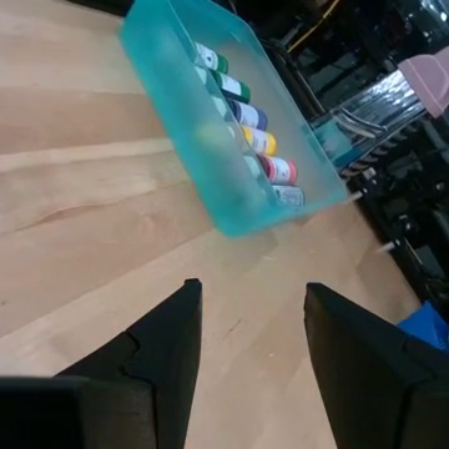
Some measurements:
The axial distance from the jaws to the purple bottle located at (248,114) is 370 mm.
